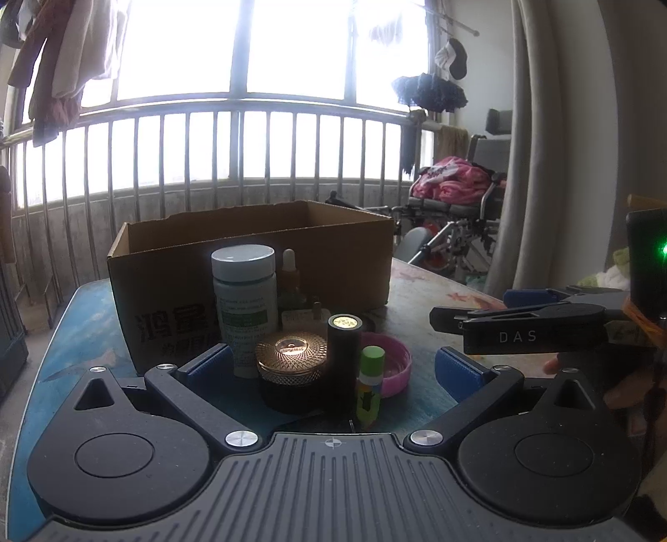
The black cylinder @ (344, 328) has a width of 2 cm.
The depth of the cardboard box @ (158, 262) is 21 cm.
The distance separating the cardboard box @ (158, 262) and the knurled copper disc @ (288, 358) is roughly 12 cm.
